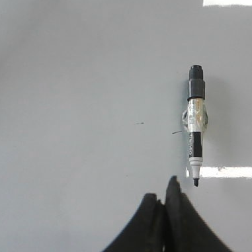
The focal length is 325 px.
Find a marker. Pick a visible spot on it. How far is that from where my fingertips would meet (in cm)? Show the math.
Where the fingertips would meet: pixel (165, 235), depth ≈ 11.6 cm
Marker: pixel (195, 123), depth ≈ 34.9 cm
Ahead = object depth - fingertip depth = 34.9 - 11.6 = 23.3 cm
Right of the fingertips ≈ 3.2 cm
Down from the fingertips ≈ -5.4 cm
Straight-line distance = sqrt(ahead^2 + right^2 + down^2) = sqrt(23.3^2 + 3.2^2 + (-5.4)^2) = 24.1 cm
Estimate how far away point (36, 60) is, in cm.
39.2
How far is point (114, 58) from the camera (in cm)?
39.2
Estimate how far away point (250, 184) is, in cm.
36.5
